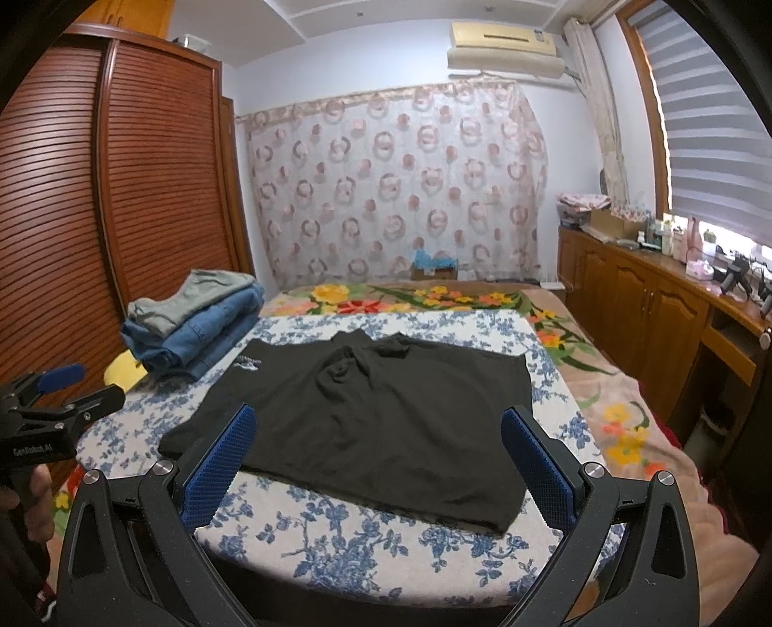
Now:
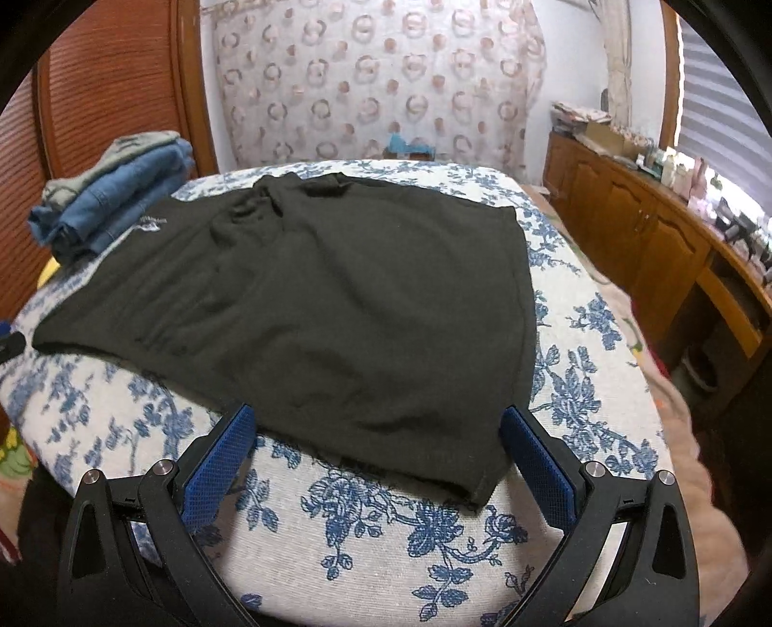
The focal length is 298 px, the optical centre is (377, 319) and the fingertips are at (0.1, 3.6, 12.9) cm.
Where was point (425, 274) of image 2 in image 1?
[470, 419]
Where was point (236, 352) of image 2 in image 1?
[370, 472]
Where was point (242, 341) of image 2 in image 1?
[373, 466]
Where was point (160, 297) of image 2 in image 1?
[296, 435]
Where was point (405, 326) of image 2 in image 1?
[464, 453]
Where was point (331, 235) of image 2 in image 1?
[408, 395]
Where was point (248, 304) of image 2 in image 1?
[368, 444]
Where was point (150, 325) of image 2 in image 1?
[299, 455]
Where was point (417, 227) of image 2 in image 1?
[461, 383]
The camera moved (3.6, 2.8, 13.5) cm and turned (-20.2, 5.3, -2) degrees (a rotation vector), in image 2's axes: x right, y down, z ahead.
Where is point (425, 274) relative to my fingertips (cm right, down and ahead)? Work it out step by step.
Same point in image 1: (470, 419)
Lens distortion: too large to triangulate
Depth ~ 18.2 cm
Right of the camera = (x - centre x) * depth / focal length = (425 - 377) * 18.2 / 298 = 2.9 cm
Down from the camera = (y - centre y) * depth / focal length = (274 - 319) * 18.2 / 298 = -2.7 cm
Offset = (right, down, depth) - fingertips = (2.9, -2.7, 18.2) - (0.1, 3.6, 12.9) = (2.8, -6.3, 5.3) cm
Between the fingers? no
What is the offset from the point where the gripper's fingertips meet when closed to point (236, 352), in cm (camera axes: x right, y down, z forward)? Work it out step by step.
Same point in image 1: (370, 472)
Lens distortion: too large to triangulate
Depth ~ 13.6 cm
Right of the camera ~ -7.1 cm
Down from the camera ~ 1.6 cm
Offset = (right, down, depth) - fingertips = (-7.1, 1.6, 13.6) - (0.1, 3.6, 12.9) = (-7.2, -2.0, 0.7) cm
Between the fingers? no
